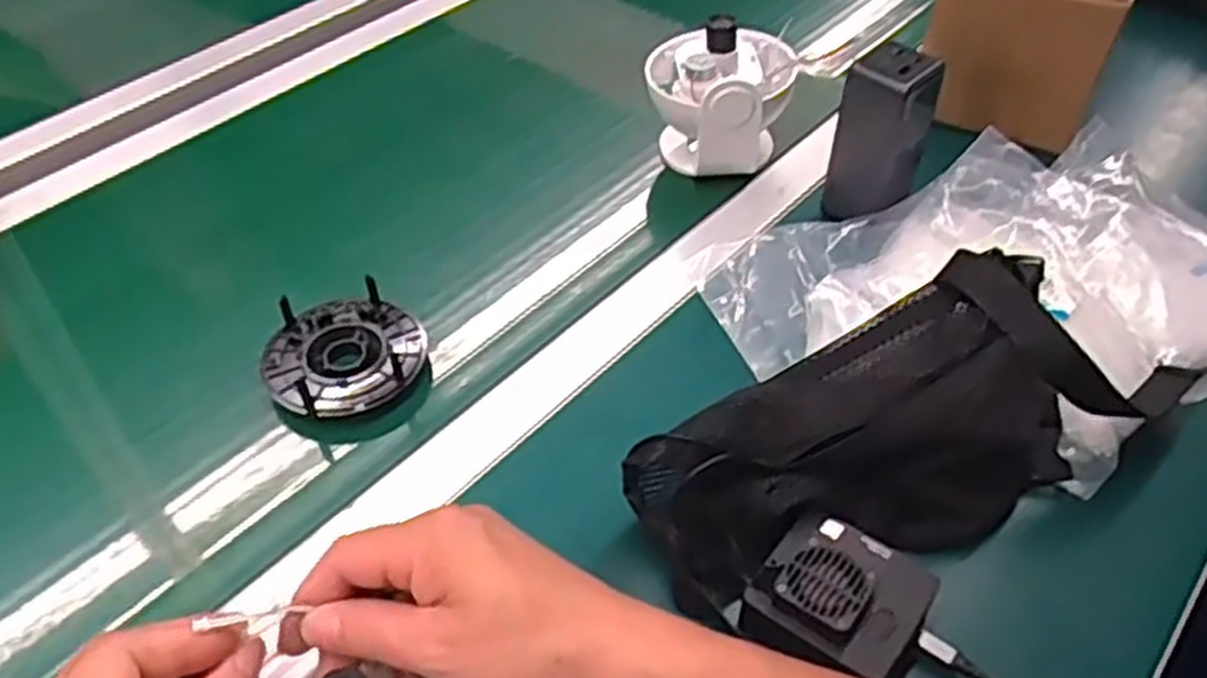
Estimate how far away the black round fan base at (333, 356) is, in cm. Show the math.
Endpoints: (264, 348), (429, 347)
Actual size ≈ 10.8 cm
Apparent size = √((429 − 264)² + (348 − 347)²) = 165 px
Focal length ≈ 950 px
Distance from the camera = focal length × actual size ÷ apparent size = 950 × 10.8 ÷ 165 = 62.2 cm
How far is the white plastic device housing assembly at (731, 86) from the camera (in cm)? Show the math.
Endpoints: (721, 14), (721, 176)
Actual size ≈ 12.7 cm
Apparent size = 176 − 14 = 162 px
Distance from the camera = focal length × actual size ÷ apparent size = 950 × 12.7 ÷ 162 = 74.5 cm
